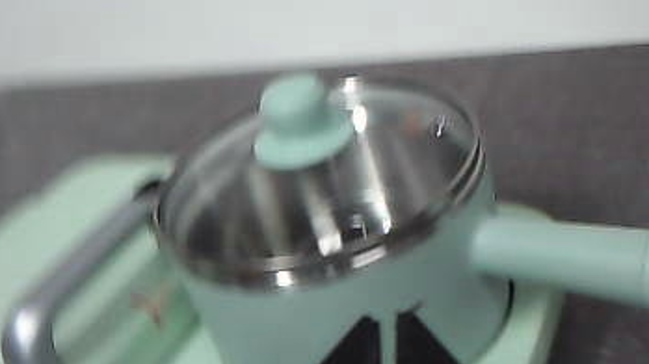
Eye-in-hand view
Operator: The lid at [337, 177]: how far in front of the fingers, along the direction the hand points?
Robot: about 25.1 centimeters
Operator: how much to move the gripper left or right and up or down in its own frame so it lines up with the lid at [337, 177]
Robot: left by 2.2 centimeters, then down by 8.3 centimeters
